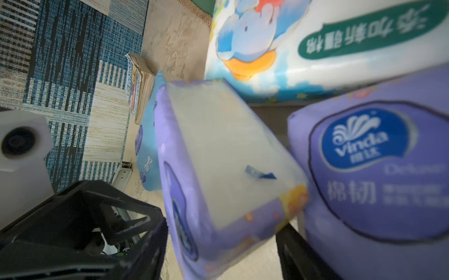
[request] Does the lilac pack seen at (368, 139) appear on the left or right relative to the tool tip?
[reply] right
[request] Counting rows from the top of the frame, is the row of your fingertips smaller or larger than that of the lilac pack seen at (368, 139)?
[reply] larger
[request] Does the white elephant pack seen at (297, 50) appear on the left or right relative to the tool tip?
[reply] right
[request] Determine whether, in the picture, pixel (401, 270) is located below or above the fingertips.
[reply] below
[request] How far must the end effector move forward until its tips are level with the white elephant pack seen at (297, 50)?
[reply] 1.2 inches
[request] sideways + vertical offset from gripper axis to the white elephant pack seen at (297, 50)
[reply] right 1.5 inches / up 3.5 inches
